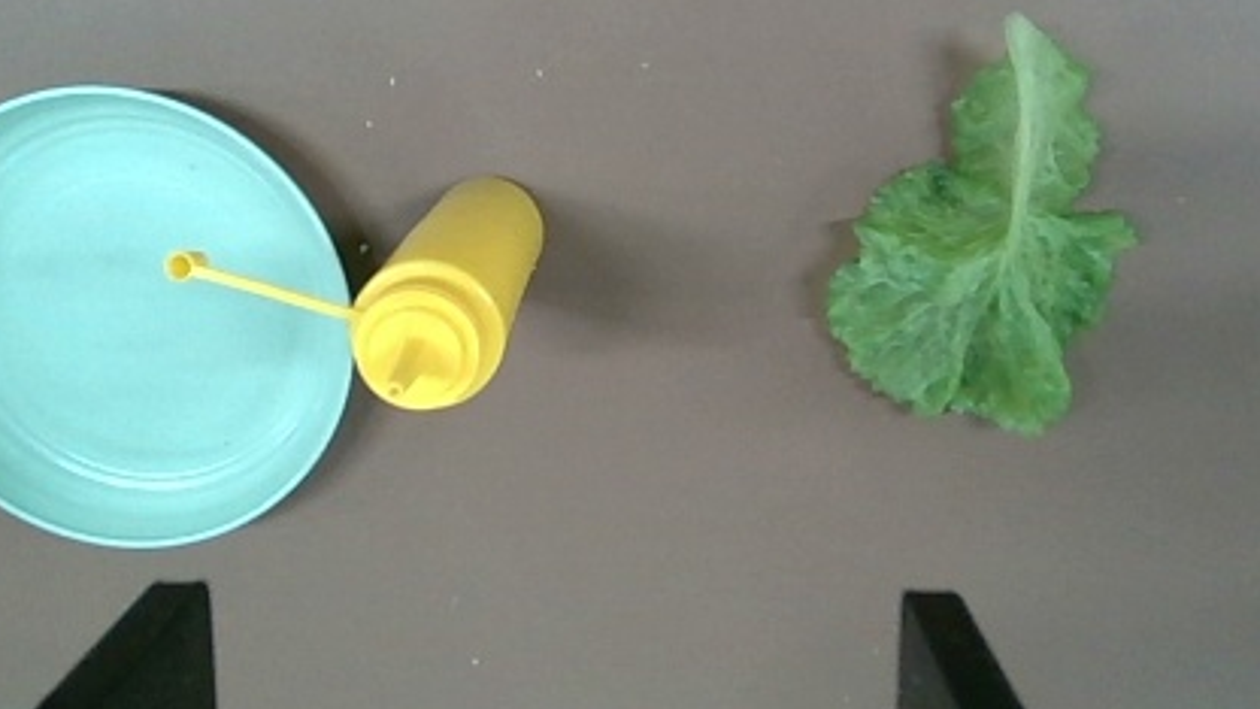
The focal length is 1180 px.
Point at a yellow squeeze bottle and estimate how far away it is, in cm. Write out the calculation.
Pixel: (437, 307)
Endpoints: (389, 261), (511, 322)
Size in pixels = √((511 − 389)² + (322 − 261)²) = 136 px
True size ≈ 4.2 cm
Distance from the camera = focal length × true size / size in pixels = 1180 × 4.2 / 136 = 36.4 cm
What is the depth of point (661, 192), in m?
0.49
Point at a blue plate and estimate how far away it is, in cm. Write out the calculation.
Pixel: (134, 410)
Endpoints: (113, 89), (113, 543)
Size in pixels = 543 − 89 = 454 px
True size ≈ 19.6 cm
Distance from the camera = focal length × true size / size in pixels = 1180 × 19.6 / 454 = 50.9 cm
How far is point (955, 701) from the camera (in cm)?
12.0
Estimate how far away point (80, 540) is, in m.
0.53
